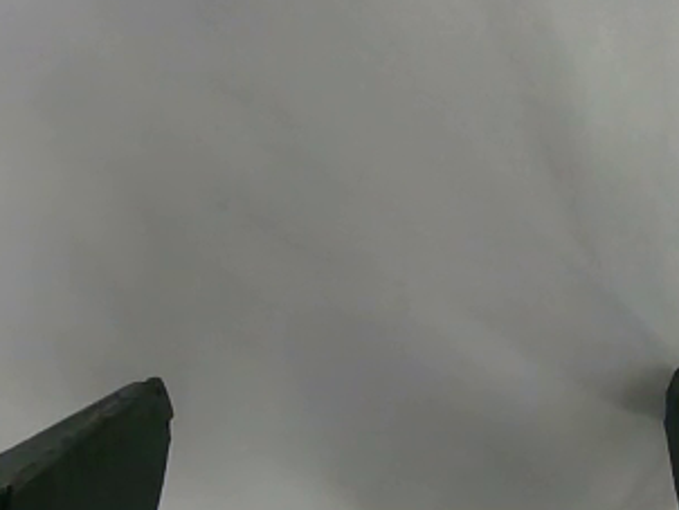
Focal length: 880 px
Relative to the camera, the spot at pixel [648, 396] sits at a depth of 15 cm.
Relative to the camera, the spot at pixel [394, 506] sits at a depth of 17 cm.
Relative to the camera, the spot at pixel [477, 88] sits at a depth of 13 cm.
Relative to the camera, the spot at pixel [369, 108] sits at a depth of 14 cm.
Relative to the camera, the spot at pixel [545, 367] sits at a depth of 15 cm.
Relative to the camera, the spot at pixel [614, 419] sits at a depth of 15 cm.
